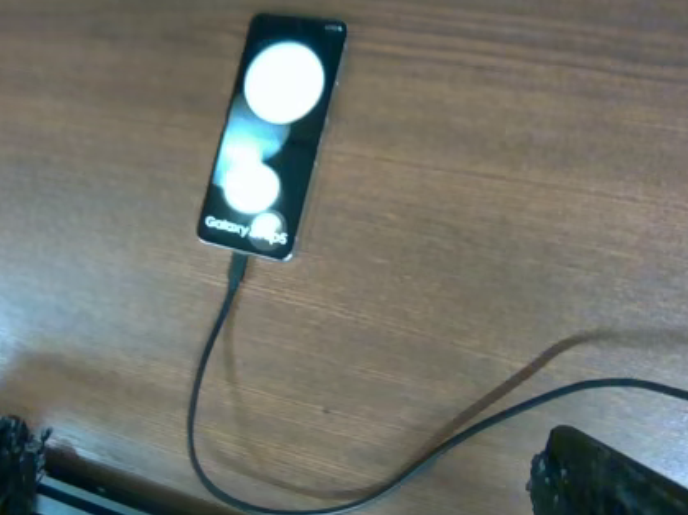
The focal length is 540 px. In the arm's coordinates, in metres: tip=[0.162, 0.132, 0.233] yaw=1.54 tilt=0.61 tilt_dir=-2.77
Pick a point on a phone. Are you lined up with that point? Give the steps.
Phone: pixel (253, 205)
Going straight down, the gripper lands at: (396, 360)
Gap right in the picture ~ -0.092 m
Gap up in the picture ~ 0.099 m
Picture right, in the arm's axes = (cos(yaw), sin(yaw)) = (cos(1.54), sin(1.54)) = (0.031, 1.000)
Picture up, in the arm's axes = (-sin(yaw), cos(yaw)) = (-1.000, 0.031)
Move = gap right * picture right + gap up * picture up = -0.092 * (0.031, 1.000) + 0.099 * (-1.000, 0.031) = (-0.102, -0.089) m
Goal = tip + move = (0.162, 0.132) + (-0.102, -0.089) = (0.060, 0.043) m
Length of the move = sqrt((-0.102)**2 + (-0.089)**2) = 0.135 m
Lined up (within 0.02 m)? 0.135 >= 0.02, so no
